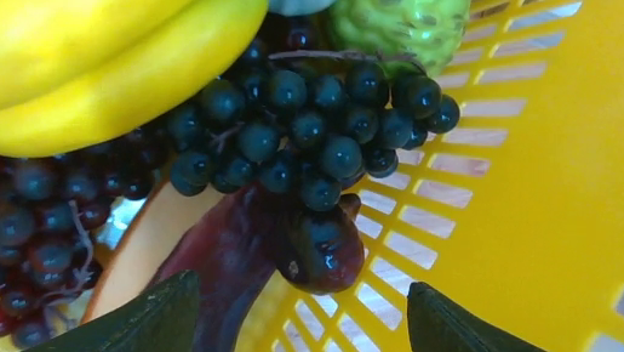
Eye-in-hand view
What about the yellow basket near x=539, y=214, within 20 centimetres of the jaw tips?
Yes.

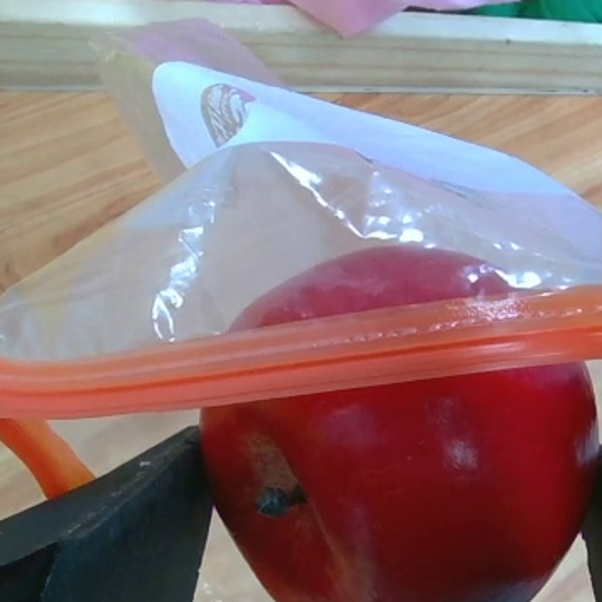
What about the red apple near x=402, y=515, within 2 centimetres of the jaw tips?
No.

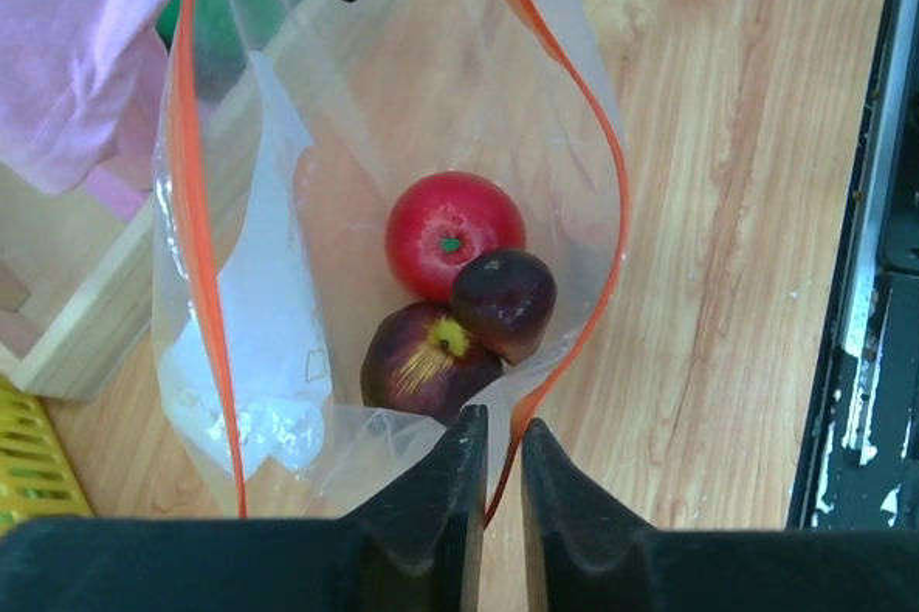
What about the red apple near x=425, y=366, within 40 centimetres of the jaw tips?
Yes.

